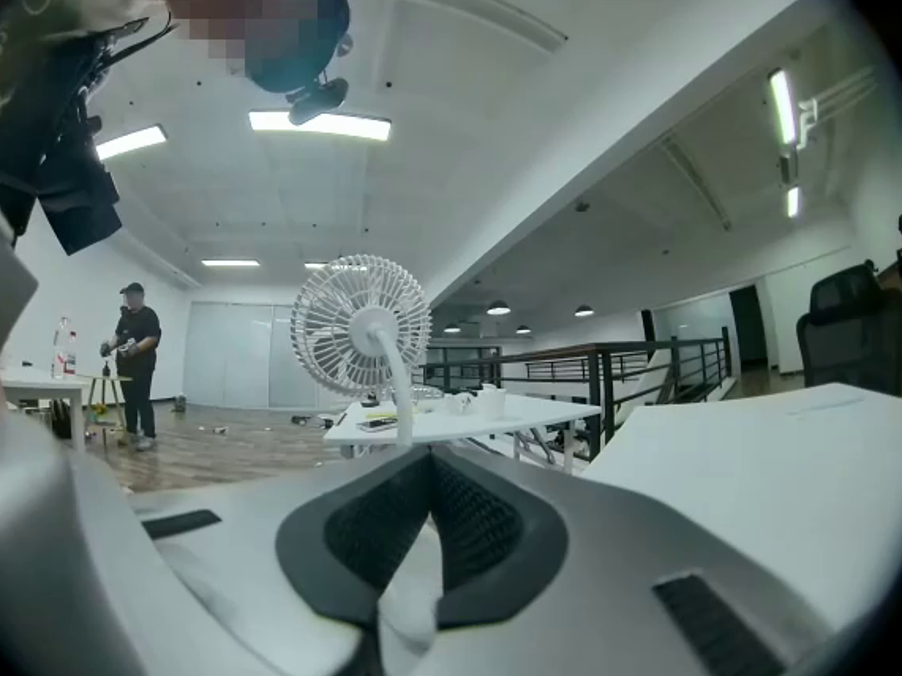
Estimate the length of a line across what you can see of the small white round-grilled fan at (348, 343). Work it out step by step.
Physical size ≈ 13.2 cm
Endpoints: (291, 334), (420, 356)
Apparent size = √((420 - 291)² + (356 - 334)²) = 131 px
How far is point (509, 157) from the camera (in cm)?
204.1
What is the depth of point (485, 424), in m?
0.588
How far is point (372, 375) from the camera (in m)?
0.227
